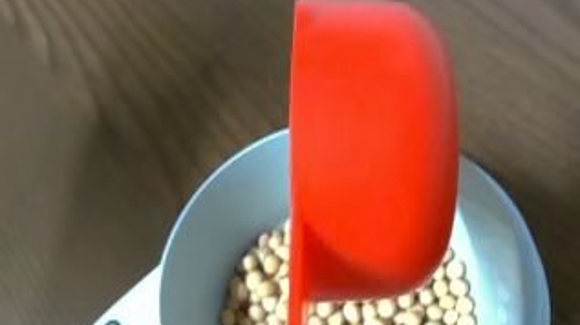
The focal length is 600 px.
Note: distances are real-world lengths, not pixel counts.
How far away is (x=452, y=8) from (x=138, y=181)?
0.204 meters

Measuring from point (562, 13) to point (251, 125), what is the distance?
178mm

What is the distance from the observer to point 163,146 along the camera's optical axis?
13.51 inches

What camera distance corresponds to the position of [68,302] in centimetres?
30.5

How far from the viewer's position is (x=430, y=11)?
13.62 inches

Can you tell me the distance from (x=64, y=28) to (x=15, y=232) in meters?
0.158

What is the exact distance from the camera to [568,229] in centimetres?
26.2

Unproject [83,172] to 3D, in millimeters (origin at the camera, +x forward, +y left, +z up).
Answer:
(348, 121, -6)

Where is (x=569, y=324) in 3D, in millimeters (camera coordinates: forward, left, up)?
(241, -115, -67)

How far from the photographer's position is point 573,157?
27.8cm

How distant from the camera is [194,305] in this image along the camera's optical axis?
21.2 centimetres

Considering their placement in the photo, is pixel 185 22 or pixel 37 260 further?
pixel 185 22

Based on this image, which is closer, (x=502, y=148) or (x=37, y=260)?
(x=502, y=148)

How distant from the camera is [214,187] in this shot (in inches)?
8.62

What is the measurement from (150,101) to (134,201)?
0.227 ft

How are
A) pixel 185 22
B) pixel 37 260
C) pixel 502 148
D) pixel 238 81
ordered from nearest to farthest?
pixel 502 148, pixel 37 260, pixel 238 81, pixel 185 22

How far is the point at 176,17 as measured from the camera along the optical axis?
39.7 centimetres

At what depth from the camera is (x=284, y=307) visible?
0.217 metres

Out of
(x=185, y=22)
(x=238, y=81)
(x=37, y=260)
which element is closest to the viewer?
(x=37, y=260)

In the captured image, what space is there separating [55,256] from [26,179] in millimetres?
61

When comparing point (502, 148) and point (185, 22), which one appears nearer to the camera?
point (502, 148)

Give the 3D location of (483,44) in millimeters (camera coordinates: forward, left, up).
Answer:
(325, -105, 63)
